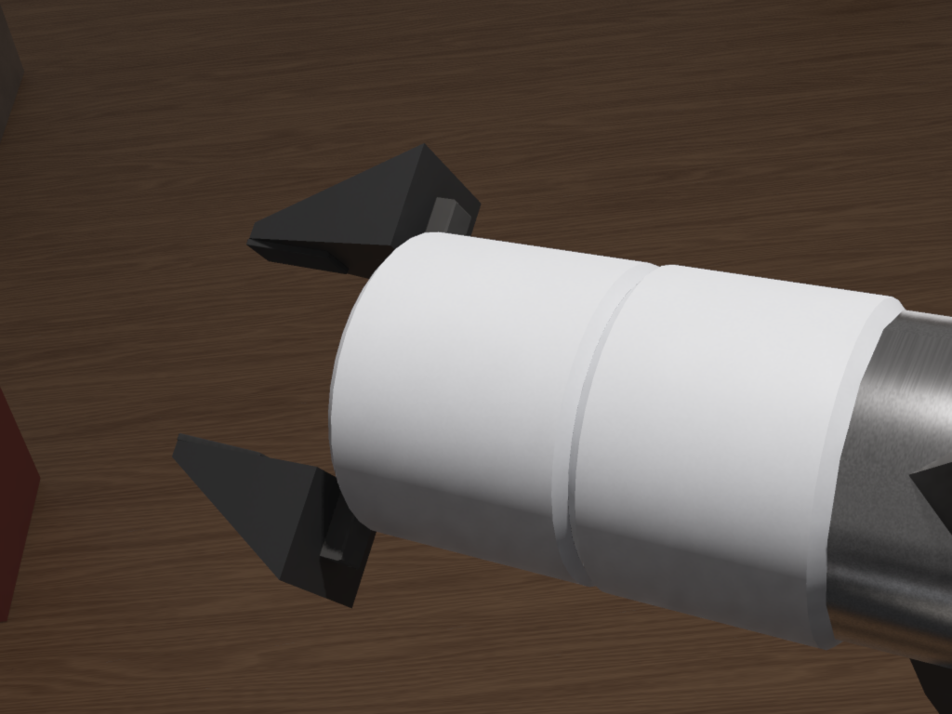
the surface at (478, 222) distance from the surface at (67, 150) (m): 0.71
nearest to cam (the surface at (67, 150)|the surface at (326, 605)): surface at (326, 605)
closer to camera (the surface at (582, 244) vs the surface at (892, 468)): surface at (892, 468)
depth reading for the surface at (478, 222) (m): 2.14
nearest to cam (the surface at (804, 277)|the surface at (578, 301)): surface at (578, 301)
